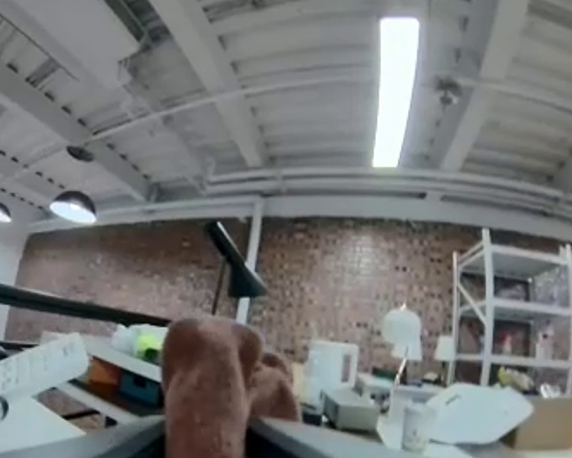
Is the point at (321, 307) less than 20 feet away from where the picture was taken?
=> Yes.
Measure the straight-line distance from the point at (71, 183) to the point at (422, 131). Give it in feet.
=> Approximately 16.3 feet.
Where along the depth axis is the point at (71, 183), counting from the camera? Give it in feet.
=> Approximately 11.6 feet.
